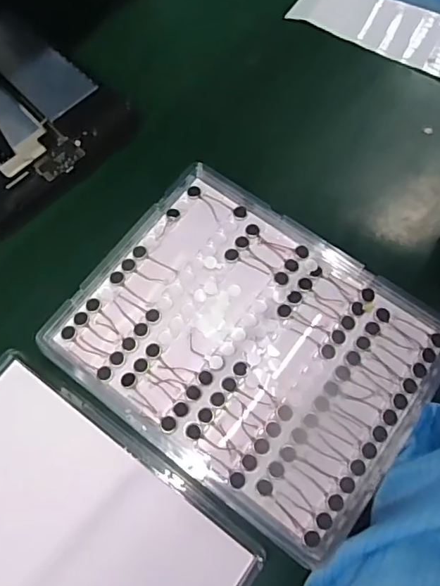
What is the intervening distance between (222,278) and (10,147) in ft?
0.68

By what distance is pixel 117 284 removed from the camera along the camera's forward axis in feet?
1.13

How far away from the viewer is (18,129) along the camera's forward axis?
0.41 m

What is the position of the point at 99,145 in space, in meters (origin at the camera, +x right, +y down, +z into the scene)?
(-0.096, -0.118, 0.411)

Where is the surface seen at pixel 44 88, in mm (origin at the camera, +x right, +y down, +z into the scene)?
(-146, -170, 425)

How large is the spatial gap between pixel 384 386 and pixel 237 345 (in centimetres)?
9.3

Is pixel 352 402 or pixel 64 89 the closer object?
pixel 352 402

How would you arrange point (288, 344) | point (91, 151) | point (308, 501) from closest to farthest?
point (308, 501)
point (288, 344)
point (91, 151)

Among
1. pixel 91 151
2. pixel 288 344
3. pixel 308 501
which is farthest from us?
pixel 91 151

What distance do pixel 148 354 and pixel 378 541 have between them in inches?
6.47

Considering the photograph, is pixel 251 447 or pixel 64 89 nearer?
pixel 251 447

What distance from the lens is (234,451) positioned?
1.009 feet

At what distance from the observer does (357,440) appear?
12.30 inches

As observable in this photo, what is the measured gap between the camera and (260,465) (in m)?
0.30

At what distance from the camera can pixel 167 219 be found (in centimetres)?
36.2

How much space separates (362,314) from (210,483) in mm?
142

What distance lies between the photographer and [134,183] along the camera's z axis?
16.17 inches

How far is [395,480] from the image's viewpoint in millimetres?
295

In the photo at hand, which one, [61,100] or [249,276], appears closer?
[249,276]

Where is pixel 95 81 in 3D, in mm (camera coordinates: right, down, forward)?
(-105, -178, 434)

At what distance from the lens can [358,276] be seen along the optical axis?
35.0 cm

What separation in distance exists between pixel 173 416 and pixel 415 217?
0.25 metres

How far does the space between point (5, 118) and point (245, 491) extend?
1.108 feet
